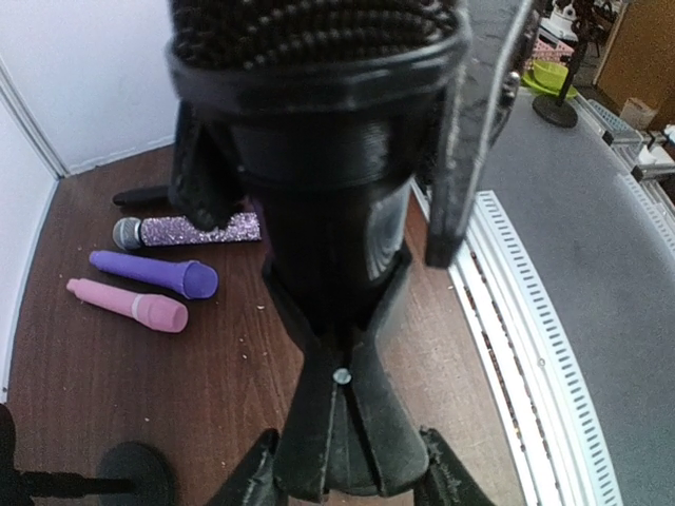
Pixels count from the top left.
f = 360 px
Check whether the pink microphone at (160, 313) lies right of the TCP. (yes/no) no
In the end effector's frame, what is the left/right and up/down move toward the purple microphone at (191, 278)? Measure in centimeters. left: 19.9 cm, then down: 10.2 cm
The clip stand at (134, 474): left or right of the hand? left
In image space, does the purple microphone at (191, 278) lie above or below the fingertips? above
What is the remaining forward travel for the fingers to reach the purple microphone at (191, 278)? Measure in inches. 12.1 in
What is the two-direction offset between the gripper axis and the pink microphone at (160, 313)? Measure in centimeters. left: 23.1 cm, then down: 13.0 cm
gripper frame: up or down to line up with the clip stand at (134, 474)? down
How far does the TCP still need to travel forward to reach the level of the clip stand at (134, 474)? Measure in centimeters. 11.5 cm
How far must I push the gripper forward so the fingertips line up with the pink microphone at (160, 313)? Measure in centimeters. 26.7 cm
